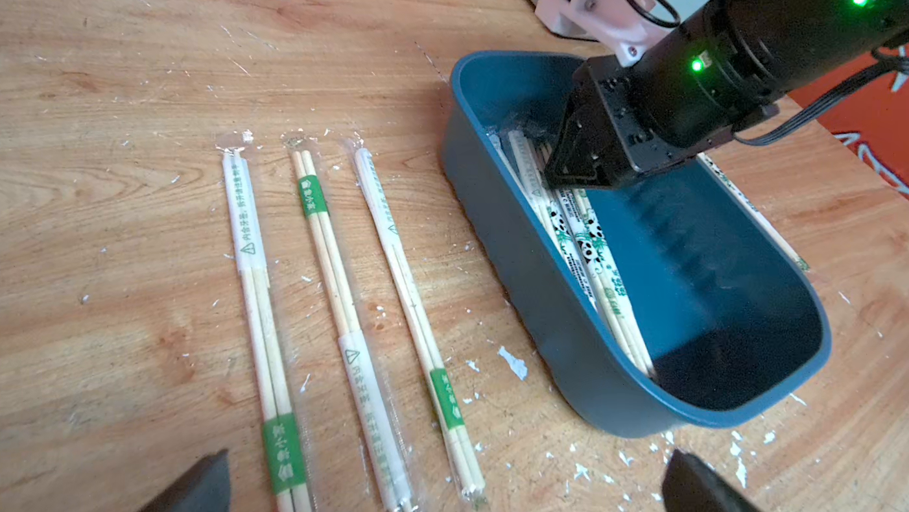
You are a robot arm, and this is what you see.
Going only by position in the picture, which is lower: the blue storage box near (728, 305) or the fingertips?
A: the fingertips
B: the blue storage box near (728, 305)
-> A: the fingertips
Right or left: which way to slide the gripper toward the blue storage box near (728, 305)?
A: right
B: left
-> A: right
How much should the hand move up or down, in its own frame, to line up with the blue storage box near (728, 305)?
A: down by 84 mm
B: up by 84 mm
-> A: down by 84 mm
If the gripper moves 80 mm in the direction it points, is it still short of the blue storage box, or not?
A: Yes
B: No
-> A: Yes
